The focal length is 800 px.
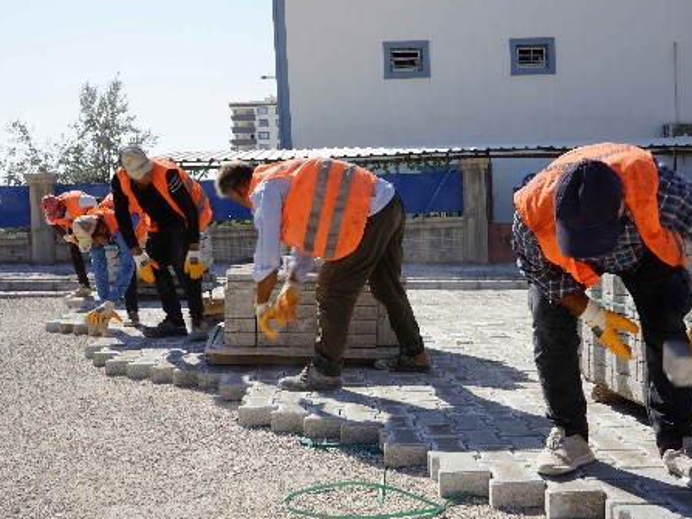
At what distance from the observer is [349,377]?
18.0 feet

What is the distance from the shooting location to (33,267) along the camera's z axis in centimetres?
1644

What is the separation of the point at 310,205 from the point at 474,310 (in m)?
5.44

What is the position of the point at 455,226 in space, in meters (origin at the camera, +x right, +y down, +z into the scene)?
(2.13, -0.63, 15.54)

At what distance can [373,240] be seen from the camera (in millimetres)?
4930

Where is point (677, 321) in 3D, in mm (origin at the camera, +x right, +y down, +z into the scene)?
(1372, 256, 3287)

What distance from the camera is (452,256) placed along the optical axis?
15571 millimetres

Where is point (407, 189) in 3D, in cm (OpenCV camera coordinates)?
(123, -138, 1587)

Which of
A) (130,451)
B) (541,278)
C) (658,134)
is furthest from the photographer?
(658,134)

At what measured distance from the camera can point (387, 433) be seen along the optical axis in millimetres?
4234

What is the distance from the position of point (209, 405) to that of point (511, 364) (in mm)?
2248

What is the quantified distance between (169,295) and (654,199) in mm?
5361

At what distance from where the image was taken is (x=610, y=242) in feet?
9.12

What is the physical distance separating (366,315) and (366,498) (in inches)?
89.3

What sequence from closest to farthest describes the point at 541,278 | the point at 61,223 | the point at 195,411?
1. the point at 541,278
2. the point at 195,411
3. the point at 61,223

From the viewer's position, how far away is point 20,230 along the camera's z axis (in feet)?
57.0

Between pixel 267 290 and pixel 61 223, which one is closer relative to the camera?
pixel 267 290

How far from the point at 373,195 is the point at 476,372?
1593 millimetres

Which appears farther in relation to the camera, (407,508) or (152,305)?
(152,305)

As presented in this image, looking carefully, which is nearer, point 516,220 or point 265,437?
point 516,220

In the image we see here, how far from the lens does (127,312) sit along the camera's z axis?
27.8 ft

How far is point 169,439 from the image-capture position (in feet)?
15.5

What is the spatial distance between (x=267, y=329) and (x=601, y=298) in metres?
1.93
